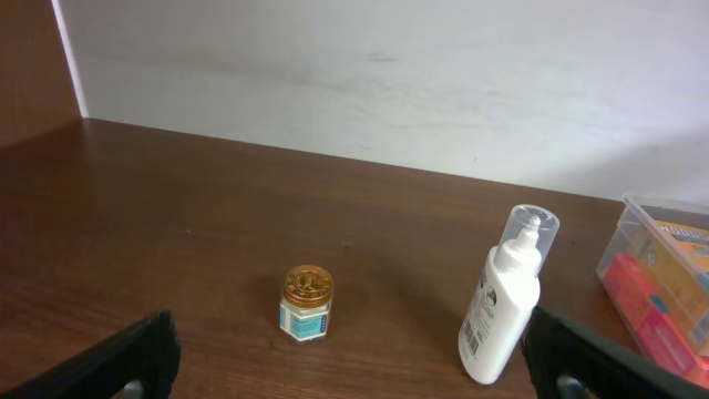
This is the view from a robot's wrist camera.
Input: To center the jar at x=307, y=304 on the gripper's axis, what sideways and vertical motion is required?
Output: The alignment correction needed for the jar at x=307, y=304 in the end effector's frame is 3.5 cm left and 11.6 cm down.
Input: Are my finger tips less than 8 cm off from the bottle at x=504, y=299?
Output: No
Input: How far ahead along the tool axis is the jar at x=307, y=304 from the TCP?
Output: The approach-axis offset between the TCP and the jar at x=307, y=304 is 13.6 cm.
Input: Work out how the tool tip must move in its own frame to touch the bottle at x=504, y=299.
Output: The TCP reaches the bottle at x=504, y=299 after a tool-frame translation of 9.7 cm right, 8.8 cm down and 11.0 cm forward.
